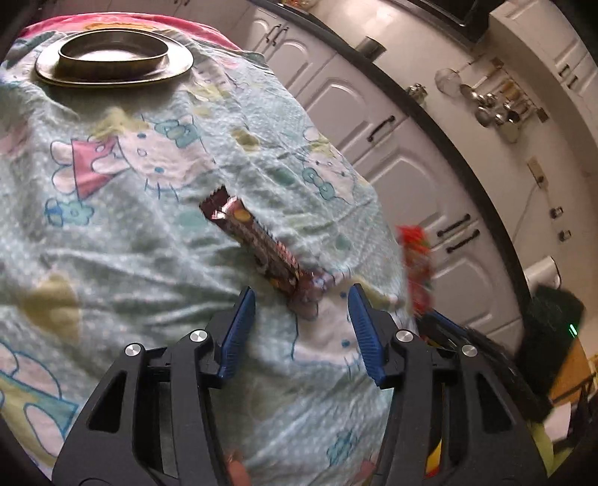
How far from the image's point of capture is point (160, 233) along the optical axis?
0.340 feet

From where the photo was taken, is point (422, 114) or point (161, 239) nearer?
point (161, 239)

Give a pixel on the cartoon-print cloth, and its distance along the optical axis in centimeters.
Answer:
[131, 224], 9.5 centimeters

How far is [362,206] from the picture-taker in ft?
0.903

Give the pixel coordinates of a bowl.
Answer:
(112,56)

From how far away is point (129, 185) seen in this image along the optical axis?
0.102 metres

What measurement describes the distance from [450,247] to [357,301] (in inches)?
26.92

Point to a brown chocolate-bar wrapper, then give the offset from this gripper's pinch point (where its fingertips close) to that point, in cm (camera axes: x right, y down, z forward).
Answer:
(254, 239), offset (-2.4, -3.4, -0.4)

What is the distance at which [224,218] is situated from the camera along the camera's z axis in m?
0.119

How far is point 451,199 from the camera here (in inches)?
23.38

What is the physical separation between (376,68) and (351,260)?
0.763m

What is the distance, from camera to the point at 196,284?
4.12 inches

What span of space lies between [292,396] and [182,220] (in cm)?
11.5

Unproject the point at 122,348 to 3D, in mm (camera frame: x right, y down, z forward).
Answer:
(-72, 45, 65)

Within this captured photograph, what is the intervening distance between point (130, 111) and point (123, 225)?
10.3cm

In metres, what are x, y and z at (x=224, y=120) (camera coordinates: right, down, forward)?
(-0.069, -0.109, 0.188)

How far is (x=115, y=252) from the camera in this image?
83mm

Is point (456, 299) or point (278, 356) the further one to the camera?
point (456, 299)

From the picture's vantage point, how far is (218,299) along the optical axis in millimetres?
108

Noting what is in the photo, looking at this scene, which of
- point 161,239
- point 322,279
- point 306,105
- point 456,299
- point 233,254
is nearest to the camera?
point 161,239
